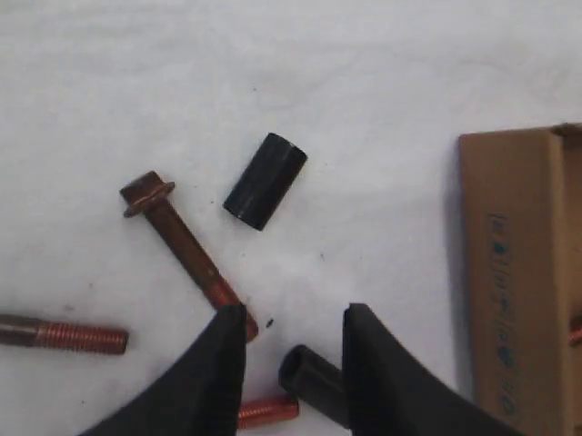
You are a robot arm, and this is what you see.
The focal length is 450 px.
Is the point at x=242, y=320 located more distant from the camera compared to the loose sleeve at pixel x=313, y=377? no
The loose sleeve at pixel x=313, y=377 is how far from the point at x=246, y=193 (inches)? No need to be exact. 3 inches
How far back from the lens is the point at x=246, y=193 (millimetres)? 157 millimetres
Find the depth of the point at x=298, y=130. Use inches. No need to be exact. 7 inches
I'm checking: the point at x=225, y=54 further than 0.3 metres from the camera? no
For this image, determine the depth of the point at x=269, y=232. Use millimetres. 171 millimetres
